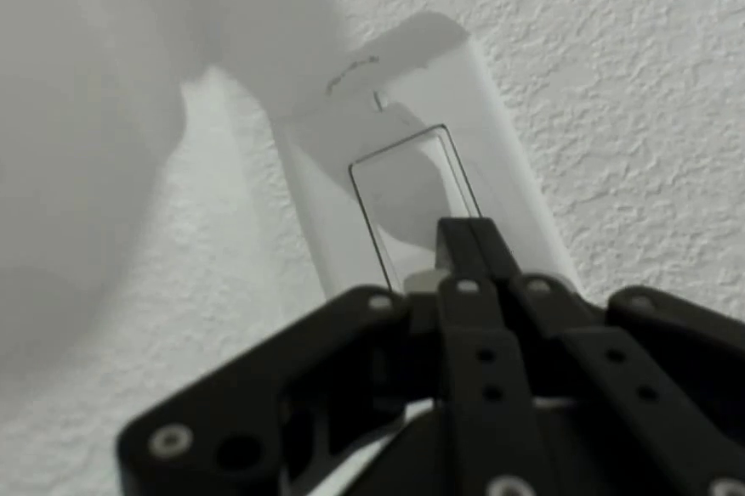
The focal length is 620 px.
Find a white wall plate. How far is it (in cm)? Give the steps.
Location: (517, 165)
Opposite edges: (303, 232), (519, 141)
Size in the image = √((519 - 303)² + (232 - 141)²) = 234 px
Real size ≈ 7.5 cm
Distance = focal length × real size / size in the image = 620 × 7.5 / 234 = 19.9 cm
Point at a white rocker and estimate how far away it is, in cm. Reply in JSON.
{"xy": [397, 198], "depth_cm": 19.6}
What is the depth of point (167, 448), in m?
0.08
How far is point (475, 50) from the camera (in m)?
0.20
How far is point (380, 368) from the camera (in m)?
0.12
